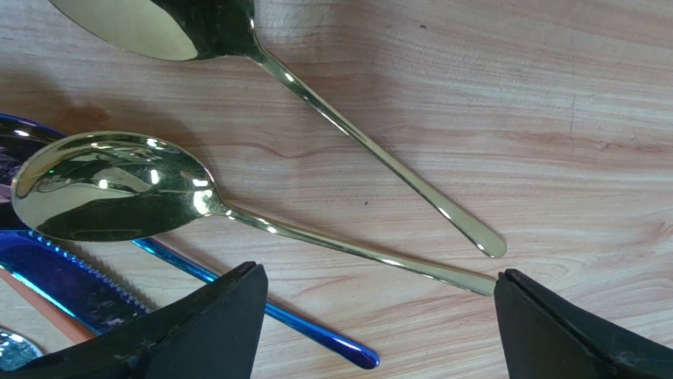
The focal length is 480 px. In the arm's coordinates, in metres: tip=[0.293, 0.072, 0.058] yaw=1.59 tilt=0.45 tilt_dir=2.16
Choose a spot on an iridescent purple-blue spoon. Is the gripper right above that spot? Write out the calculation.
Iridescent purple-blue spoon: at (303, 329)
Going straight down, the gripper lands at: (337, 196)
Error right in the image ≈ -0.020 m
Error up in the image ≈ -0.070 m
Image right, in the arm's axes = (cos(yaw), sin(yaw)) = (cos(1.59), sin(1.59)) = (-0.019, 1.000)
Image up, in the arm's axes = (-sin(yaw), cos(yaw)) = (-1.000, -0.019)
Move = error right * image right + error up * image up = -0.020 * (-0.019, 1.000) + (-0.070) * (-1.000, -0.019) = (0.070, -0.019) m
New position = tip + move = (0.293, 0.072) + (0.070, -0.019) = (0.363, 0.053) m
Distance to move = sqrt(0.070^2 + (-0.019)^2) = 0.073 m
Lined up (within 0.02 m)? 0.073 >= 0.02, so no
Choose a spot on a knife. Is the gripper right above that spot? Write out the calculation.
Knife: at (60, 279)
Going straight down, the gripper lands at: (337, 196)
Error right in the image ≈ -0.097 m
Error up in the image ≈ -0.006 m
Image right, in the arm's axes = (cos(yaw), sin(yaw)) = (cos(1.59), sin(1.59)) = (-0.019, 1.000)
Image up, in the arm's axes = (-sin(yaw), cos(yaw)) = (-1.000, -0.019)
Move = error right * image right + error up * image up = -0.097 * (-0.019, 1.000) + (-0.006) * (-1.000, -0.019) = (0.008, -0.097) m
New position = tip + move = (0.293, 0.072) + (0.008, -0.097) = (0.301, -0.025) m
Distance to move = sqrt(0.008^2 + (-0.097)^2) = 0.097 m
Lined up (within 0.02 m)? 0.097 >= 0.02, so no
